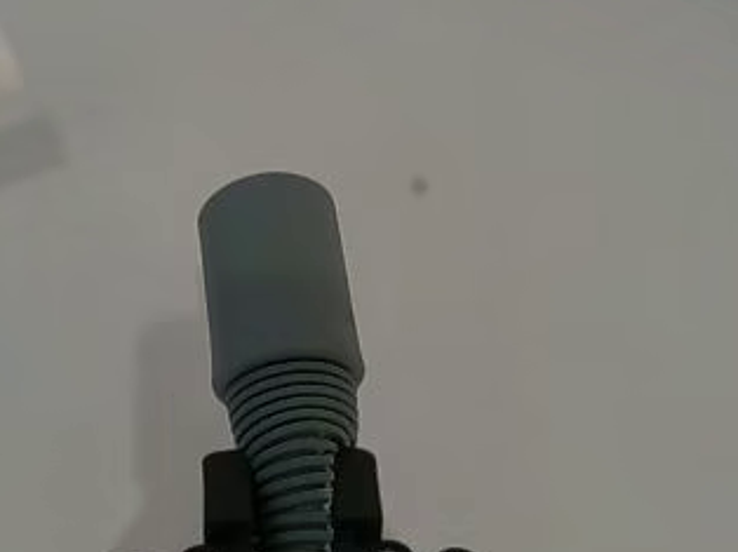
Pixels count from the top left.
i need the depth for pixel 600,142 About 26.2 cm.
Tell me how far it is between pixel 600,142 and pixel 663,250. About 3.6 cm.
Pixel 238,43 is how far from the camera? About 27.8 cm.
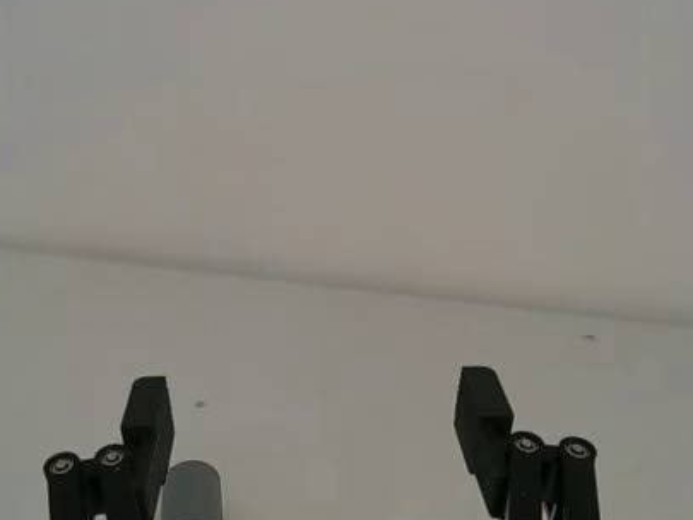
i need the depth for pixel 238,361 About 39.3 cm.
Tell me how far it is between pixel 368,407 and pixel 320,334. About 7.4 cm.
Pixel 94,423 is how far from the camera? About 34.1 cm.
